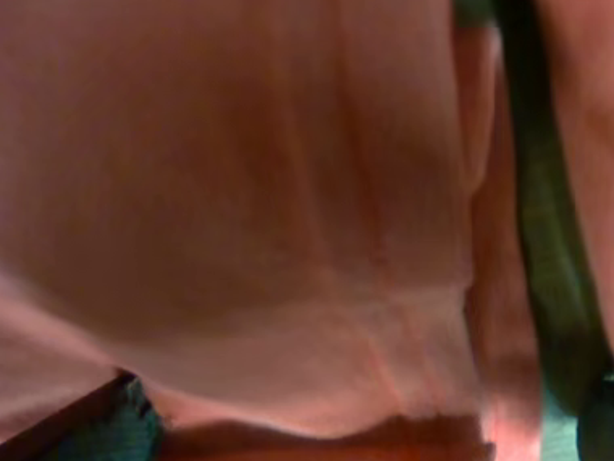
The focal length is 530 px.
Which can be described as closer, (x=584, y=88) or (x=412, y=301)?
(x=584, y=88)

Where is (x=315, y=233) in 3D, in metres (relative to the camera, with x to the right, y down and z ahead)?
(0.002, 0.000, 0.077)

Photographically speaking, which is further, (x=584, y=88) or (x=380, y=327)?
(x=380, y=327)

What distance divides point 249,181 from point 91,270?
31 mm

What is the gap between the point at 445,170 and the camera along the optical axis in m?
0.07

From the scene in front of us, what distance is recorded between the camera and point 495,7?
2.32 inches

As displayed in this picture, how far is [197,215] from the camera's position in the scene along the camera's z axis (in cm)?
8.0

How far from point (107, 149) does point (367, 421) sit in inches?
2.53

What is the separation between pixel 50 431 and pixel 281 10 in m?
0.06

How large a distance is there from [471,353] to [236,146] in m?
0.05

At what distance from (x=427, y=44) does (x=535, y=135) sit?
0.02 meters

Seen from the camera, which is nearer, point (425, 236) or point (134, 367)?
point (425, 236)

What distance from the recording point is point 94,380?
10.0cm

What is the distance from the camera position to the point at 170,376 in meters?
0.09

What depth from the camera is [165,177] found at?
0.08 meters

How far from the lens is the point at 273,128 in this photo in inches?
2.80

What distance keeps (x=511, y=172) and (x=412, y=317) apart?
0.092ft

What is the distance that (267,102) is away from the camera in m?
0.07

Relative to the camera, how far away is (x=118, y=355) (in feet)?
0.31

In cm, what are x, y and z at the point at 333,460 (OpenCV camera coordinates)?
(0.5, 4.4, 10.2)

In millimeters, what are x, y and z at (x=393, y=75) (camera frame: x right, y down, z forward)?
(11, -19, 64)
